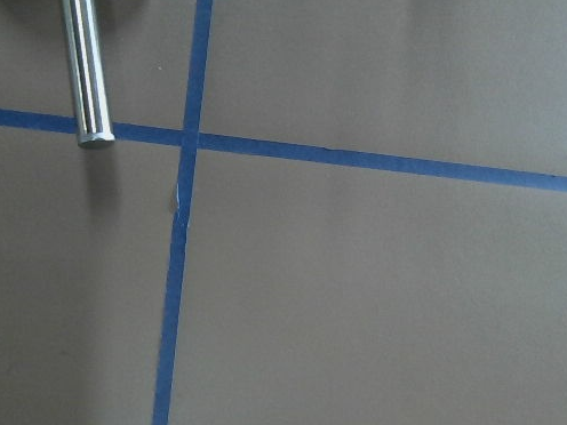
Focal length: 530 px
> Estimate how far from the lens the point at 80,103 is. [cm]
Around 26.2 centimeters.
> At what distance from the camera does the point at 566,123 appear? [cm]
Around 36.9 centimeters.
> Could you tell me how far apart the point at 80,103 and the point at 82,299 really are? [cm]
Around 12.1 centimeters.
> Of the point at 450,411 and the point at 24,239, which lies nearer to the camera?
The point at 24,239.
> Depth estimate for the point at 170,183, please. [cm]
Around 32.3 centimeters.
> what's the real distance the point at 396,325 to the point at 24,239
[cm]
Around 23.8 centimeters.
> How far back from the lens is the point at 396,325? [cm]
Around 34.7 centimeters.
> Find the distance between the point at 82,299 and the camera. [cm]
Around 31.3 centimeters.
